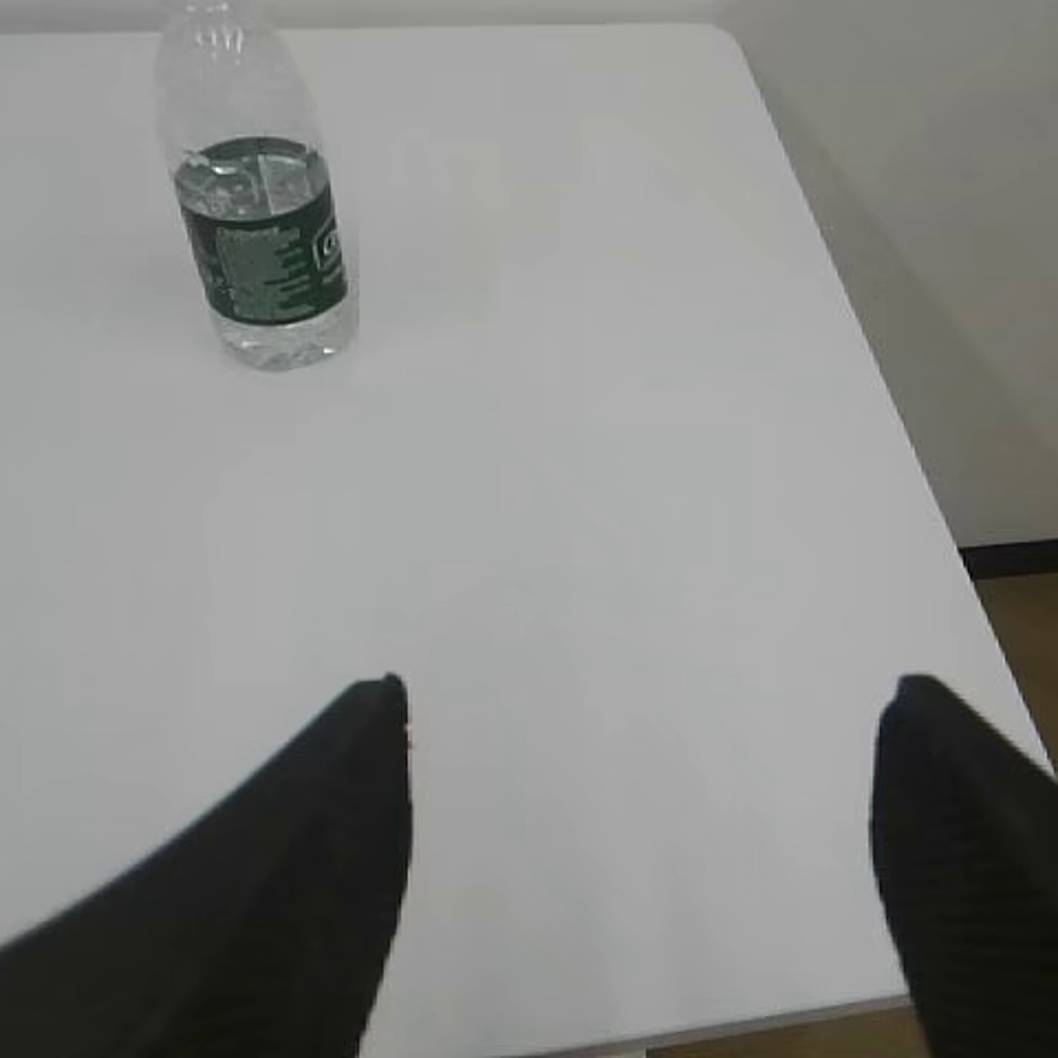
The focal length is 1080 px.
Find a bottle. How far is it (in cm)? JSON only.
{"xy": [236, 126], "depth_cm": 40.2}
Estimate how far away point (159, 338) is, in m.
0.492
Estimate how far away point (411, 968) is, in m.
0.327
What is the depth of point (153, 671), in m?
0.384
